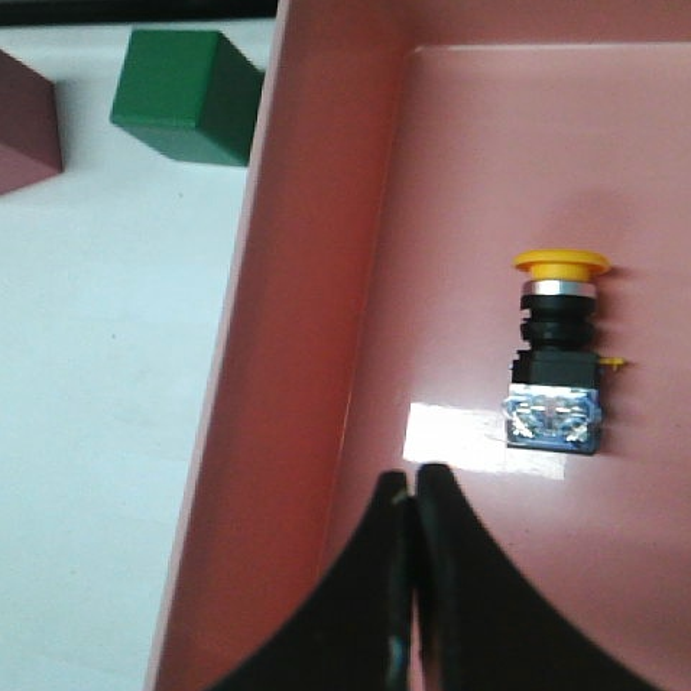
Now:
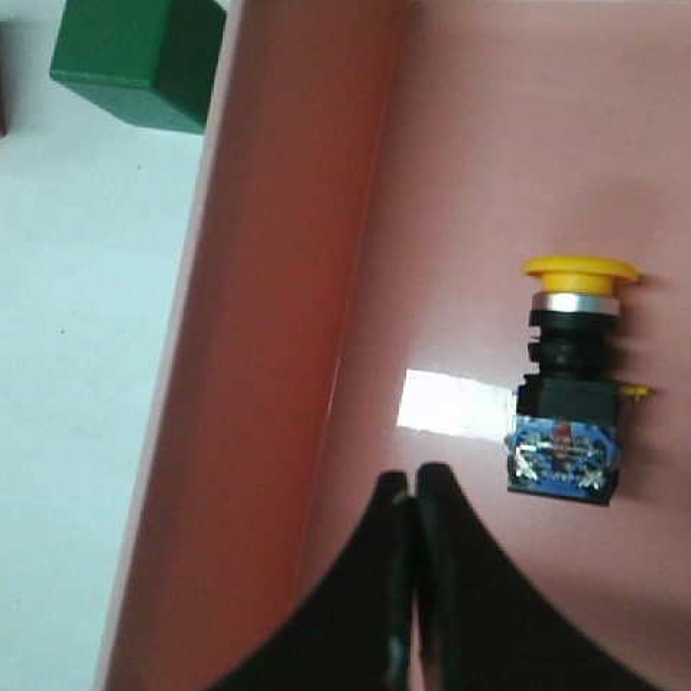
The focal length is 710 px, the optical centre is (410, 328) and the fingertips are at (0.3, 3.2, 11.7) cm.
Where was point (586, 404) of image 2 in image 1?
[570, 372]
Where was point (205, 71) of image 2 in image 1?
[240, 114]
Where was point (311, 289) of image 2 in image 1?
[334, 293]
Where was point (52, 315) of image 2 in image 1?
[104, 323]
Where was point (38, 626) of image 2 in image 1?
[98, 597]
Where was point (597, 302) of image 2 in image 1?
[577, 287]
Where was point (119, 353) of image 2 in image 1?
[164, 353]
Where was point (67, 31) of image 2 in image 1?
[125, 83]
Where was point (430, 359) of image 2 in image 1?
[436, 348]
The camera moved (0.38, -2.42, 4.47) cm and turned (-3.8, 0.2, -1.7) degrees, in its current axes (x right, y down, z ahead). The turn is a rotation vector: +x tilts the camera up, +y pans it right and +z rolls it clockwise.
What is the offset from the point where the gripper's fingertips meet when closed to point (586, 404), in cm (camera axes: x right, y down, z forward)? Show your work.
In image 1: (570, 372)
Lens distortion: small
Corrected for the turn = (570, 372) rotated by (3.8, -0.2, 1.7) degrees = (566, 330)
Parallax in y = 330 - 404 = -74 px
Pixels from centre = 330 - 328 = 2 px
Depth = (focal length · move down - pixels from centre · move ahead) / parallax = (710 · (-2.42) - 2 · 4.47) / (-74) = (-1718.2 - 8.94) / (-74) = -1727.14 / (-74) = 23.3 cm
Right of the camera = (x - centre x) · depth / focal length = (586 - 410) · 23.3 / 710 = 5.8 cm
Down from the camera = (y - centre y) · depth / focal length = (404 - 328) · 23.3 / 710 = 2.5 cm
Offset = (right, down, depth) - fingertips = (5.8, 2.5, 23.3) - (0.3, 3.2, 11.7) = (5.5, -0.7, 11.6) cm
Between the fingers? no
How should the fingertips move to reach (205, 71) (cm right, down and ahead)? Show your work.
In image 1: (240, 114)
Lens distortion: small
Corrected for the turn = (240, 114) rotated by (3.8, -0.2, 1.7) degrees = (241, 56)
Parallax in x = 241 - 205 = 36 px
Pixels from centre = 241 - 410 = -169 px
Depth = (focal length · move right - pixels from centre · move ahead) / parallax = (710 · 0.38 - (-169) · 4.47) / 36 = (269.8 - (-755.43)) / 36 = 1025.23 / 36 = 28.5 cm
Right of the camera = (x - centre x) · depth / focal length = (205 - 410) · 28.5 / 710 = -8.2 cm
Down from the camera = (y - centre y) · depth / focal length = (71 - 328) · 28.5 / 710 = -10.3 cm
Offset = (right, down, depth) - fingertips = (-8.2, -10.3, 28.5) - (0.3, 3.2, 11.7) = (-8.5, -13.5, 16.8) cm
Between the fingers? no
